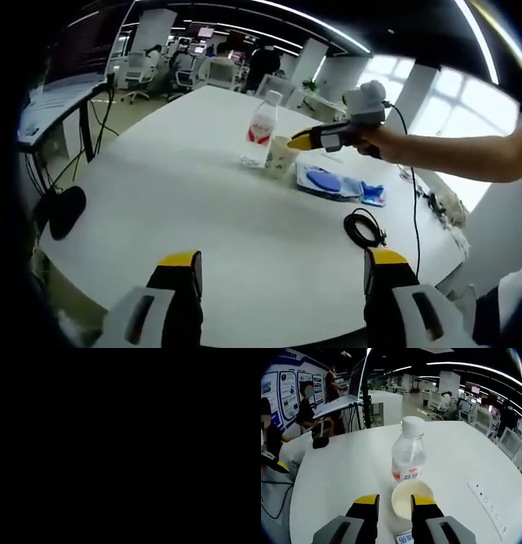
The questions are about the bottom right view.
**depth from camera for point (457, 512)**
Around 0.157 m

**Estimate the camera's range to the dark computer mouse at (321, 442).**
Around 0.379 m

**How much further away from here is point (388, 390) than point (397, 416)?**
Around 2.792 m

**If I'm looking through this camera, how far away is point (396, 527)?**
Around 0.150 m

